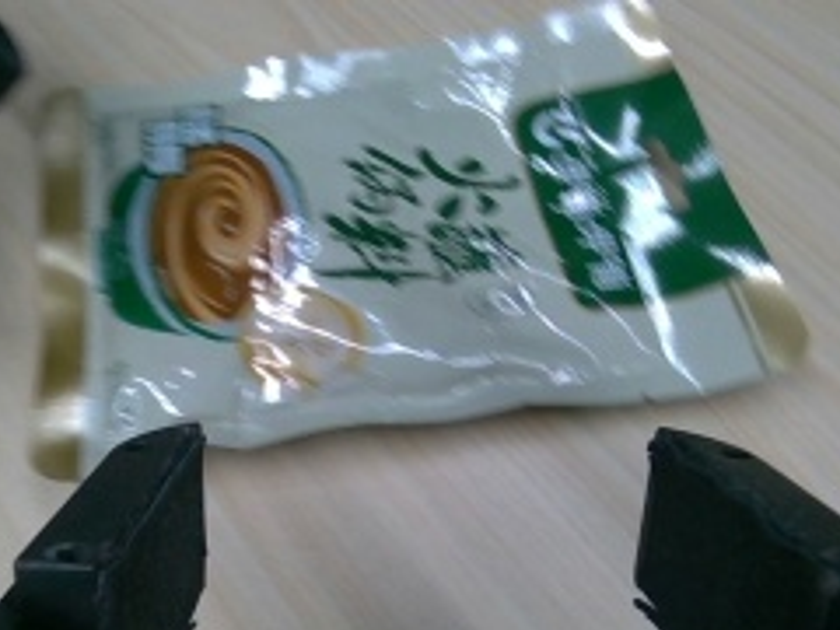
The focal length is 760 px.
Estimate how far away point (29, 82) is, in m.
0.244
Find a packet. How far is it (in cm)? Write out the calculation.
Position in the image: (425, 236)
Endpoints: (45, 275), (729, 189)
Span in pixels = sqrt((729 - 45)^2 + (275 - 189)^2) = 689 px
Real span ≈ 18.6 cm
Depth = focal length * real span / span in pixels = 760 * 18.6 / 689 = 20.5 cm
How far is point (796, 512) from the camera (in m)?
0.078
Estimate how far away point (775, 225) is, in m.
0.213
